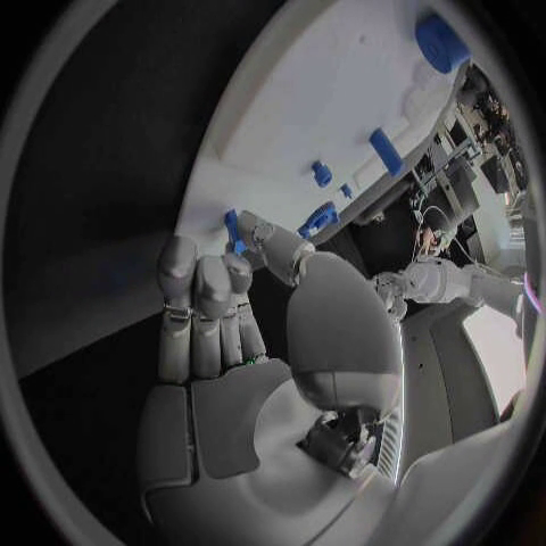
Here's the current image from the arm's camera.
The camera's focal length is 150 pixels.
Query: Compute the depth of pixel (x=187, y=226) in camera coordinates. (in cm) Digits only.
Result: 10.0
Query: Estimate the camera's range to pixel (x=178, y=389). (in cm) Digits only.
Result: 6.4
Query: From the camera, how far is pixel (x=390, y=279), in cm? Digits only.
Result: 27.1
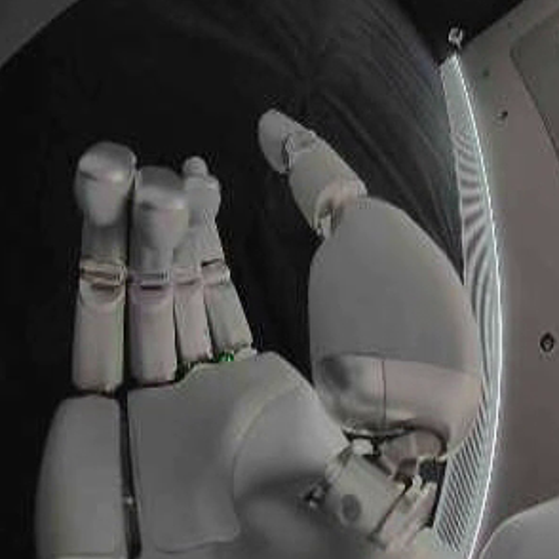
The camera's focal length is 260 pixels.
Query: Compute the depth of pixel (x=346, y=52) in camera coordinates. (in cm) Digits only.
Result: 102.3
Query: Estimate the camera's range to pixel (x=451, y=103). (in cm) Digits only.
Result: 197.3
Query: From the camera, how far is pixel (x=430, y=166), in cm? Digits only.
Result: 131.2
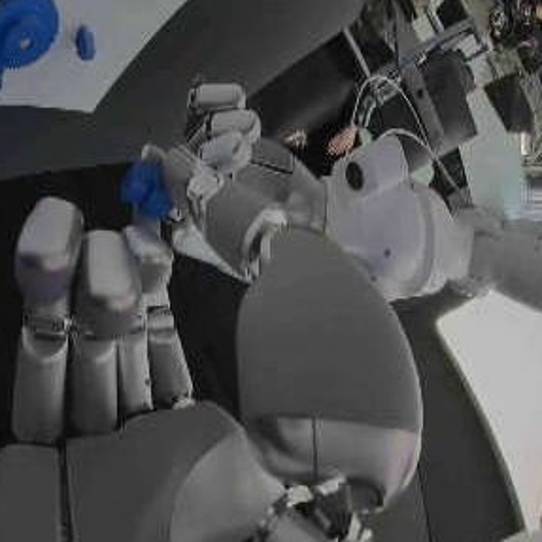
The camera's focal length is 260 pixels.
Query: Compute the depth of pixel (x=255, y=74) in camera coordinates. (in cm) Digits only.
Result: 50.1
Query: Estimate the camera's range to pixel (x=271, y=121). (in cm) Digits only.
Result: 126.5
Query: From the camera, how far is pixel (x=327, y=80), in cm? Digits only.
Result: 112.1
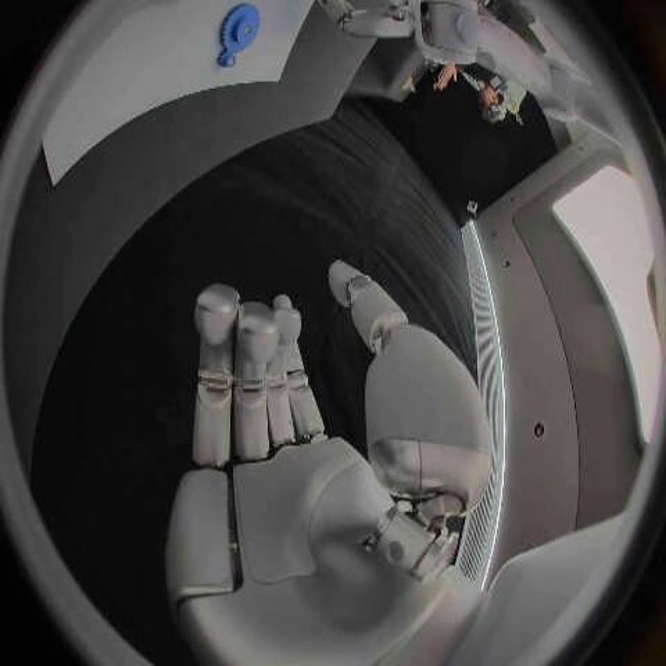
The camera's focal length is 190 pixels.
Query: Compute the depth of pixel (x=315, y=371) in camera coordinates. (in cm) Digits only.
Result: 56.5
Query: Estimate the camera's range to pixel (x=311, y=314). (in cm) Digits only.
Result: 62.2
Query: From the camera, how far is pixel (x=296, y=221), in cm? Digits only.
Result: 71.6
